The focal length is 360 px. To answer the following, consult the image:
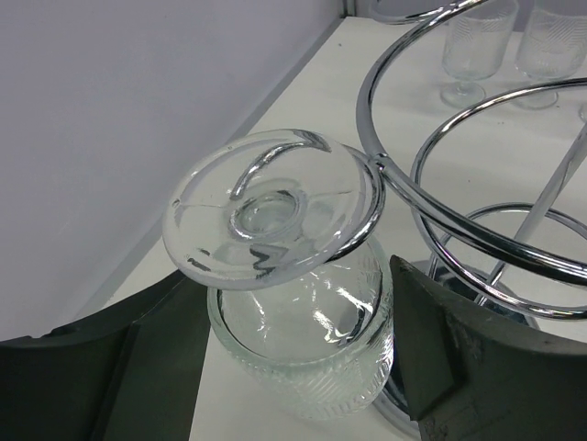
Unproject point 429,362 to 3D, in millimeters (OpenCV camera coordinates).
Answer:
(36, 38, 96)

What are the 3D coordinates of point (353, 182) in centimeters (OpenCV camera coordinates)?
(1.5, -1.1, 9.9)

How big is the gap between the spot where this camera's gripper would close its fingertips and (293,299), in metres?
0.027

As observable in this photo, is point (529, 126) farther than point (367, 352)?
Yes

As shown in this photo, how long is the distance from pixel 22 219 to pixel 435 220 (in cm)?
34.7

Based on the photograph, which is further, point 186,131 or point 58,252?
point 186,131

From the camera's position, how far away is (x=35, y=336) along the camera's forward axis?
34.8 centimetres

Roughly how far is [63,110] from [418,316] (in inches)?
13.22

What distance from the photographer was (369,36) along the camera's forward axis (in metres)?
0.601

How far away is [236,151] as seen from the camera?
116mm

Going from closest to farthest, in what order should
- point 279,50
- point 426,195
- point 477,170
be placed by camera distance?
1. point 426,195
2. point 477,170
3. point 279,50

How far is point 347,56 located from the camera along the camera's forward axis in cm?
57.4

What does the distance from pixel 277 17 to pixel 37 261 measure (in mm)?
443

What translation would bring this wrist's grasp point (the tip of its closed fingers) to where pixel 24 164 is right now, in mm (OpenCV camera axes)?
(-228, -66, 144)

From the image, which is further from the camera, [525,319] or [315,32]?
[315,32]

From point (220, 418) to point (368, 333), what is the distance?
0.226 metres

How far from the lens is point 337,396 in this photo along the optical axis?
0.454ft

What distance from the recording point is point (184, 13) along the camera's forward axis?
383 millimetres

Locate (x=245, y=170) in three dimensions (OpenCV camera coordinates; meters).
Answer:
(-0.016, -0.016, 0.112)

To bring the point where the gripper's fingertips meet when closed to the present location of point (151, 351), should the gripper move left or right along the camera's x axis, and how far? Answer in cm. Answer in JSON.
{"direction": "left", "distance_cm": 3.7}

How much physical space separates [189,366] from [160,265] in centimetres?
29.7

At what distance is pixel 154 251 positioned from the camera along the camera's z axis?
0.401m

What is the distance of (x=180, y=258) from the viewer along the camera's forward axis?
3.69 inches

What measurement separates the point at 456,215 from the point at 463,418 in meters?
0.045

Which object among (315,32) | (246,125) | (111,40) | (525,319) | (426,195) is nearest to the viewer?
(426,195)

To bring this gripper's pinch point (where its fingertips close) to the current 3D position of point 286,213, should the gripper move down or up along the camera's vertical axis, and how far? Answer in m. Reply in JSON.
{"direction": "up", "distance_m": 0.021}

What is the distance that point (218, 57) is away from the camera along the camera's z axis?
1.469ft
